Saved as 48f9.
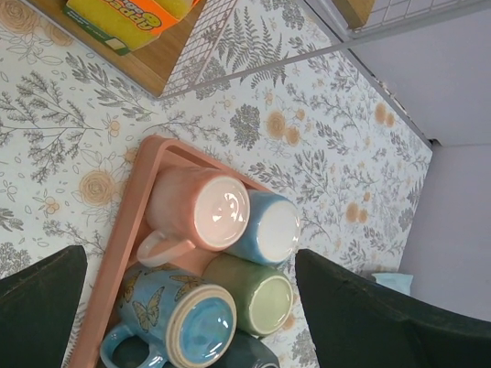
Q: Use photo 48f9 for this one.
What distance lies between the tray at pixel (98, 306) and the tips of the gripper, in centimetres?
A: Roughly 27.2 centimeters.
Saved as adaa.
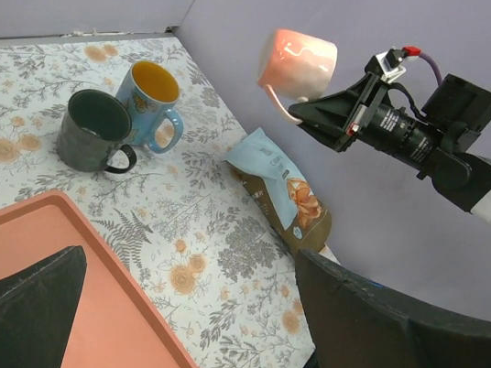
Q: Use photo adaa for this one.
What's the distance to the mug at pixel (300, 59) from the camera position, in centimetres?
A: It's about 47.0 centimeters away.
